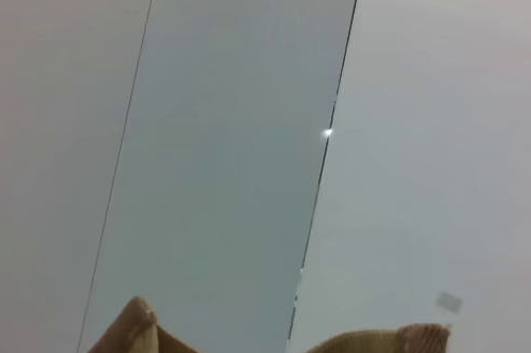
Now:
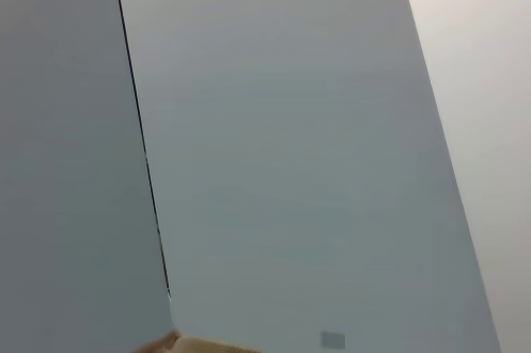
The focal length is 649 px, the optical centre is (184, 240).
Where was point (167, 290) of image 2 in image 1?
[313, 202]
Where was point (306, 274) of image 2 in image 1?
[446, 234]
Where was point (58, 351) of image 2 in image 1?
[214, 215]
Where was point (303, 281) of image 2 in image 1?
[441, 239]
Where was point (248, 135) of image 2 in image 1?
[445, 87]
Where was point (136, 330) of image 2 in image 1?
[277, 225]
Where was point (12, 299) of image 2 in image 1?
[197, 158]
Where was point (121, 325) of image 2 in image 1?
[267, 216]
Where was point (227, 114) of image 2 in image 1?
[433, 59]
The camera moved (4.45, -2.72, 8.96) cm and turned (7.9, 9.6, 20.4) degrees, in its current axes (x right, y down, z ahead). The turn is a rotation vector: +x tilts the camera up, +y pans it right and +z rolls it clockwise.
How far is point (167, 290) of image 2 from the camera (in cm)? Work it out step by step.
Same point in image 1: (313, 202)
Lens distortion: small
With the camera's turn undone = (313, 202) rotated by (-7.9, -9.6, -20.4) degrees = (199, 267)
Shift in x = 199 - 167 = 32 px
Pixels from centre = 199 - 184 = 15 px
Depth = (focal length * move right - pixels from centre * move ahead) / shift = (649 * 4.45 - 15 * 8.96) / 32 = (2888.05 - 134.4) / 32 = 2753.65 / 32 = 86.1 cm
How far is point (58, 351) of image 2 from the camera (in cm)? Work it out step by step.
Same point in image 1: (214, 215)
Lens distortion: small
With the camera's turn undone = (214, 215) rotated by (-7.9, -9.6, -20.4) degrees = (112, 314)
Shift in x = 112 - 58 = 54 px
Pixels from centre = 112 - 184 = -72 px
Depth = (focal length * move right - pixels from centre * move ahead) / shift = (649 * 4.45 - (-72) * 8.96) / 54 = (2888.05 - (-645.12)) / 54 = 3533.17 / 54 = 65.4 cm
